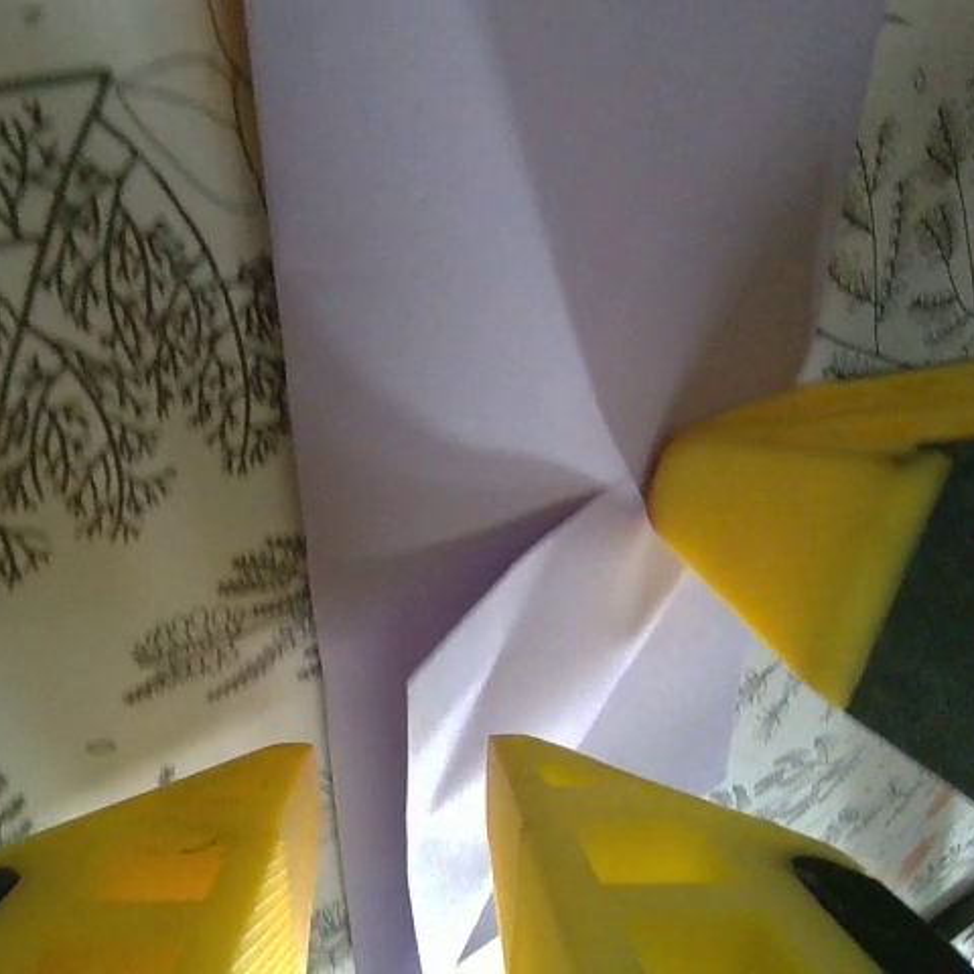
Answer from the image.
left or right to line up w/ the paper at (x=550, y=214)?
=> right
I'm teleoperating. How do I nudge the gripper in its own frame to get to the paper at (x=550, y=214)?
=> Right by 1.8 cm, up by 6.0 cm, forward by 3.0 cm
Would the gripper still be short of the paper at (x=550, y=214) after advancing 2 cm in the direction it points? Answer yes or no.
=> Yes
